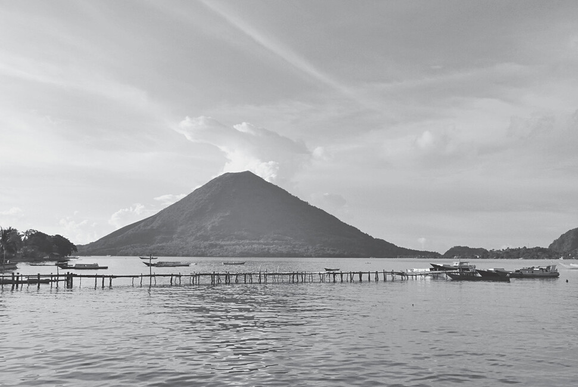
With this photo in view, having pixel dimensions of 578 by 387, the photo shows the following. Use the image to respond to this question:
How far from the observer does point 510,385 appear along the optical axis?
22188 mm

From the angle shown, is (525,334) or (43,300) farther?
(43,300)

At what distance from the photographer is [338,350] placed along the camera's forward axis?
2884 cm

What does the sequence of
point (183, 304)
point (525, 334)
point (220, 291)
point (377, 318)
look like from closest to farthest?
point (525, 334) → point (377, 318) → point (183, 304) → point (220, 291)

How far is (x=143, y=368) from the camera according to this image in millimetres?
24234

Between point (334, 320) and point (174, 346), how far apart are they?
15829 millimetres

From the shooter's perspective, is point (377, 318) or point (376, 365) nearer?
point (376, 365)

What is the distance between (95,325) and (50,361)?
12.5 meters

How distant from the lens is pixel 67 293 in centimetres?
6762

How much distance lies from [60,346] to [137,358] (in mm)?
6461

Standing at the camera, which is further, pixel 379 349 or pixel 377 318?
pixel 377 318

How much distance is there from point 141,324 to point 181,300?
20.3 m

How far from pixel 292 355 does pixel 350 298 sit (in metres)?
35.4

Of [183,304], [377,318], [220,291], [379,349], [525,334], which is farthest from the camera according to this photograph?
[220,291]

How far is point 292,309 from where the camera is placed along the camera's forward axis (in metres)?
49.2

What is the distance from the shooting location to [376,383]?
22.2 metres

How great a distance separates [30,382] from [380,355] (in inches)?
712

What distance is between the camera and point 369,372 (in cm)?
2409

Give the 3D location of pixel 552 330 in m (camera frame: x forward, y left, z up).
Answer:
(37.16, -20.48, -10.62)

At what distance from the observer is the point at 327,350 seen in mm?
28844

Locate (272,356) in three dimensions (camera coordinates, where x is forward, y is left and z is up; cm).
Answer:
(2708, 93, -926)

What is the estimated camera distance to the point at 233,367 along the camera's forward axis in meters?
24.6

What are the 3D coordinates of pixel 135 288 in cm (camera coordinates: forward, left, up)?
(7675, 2467, -1533)
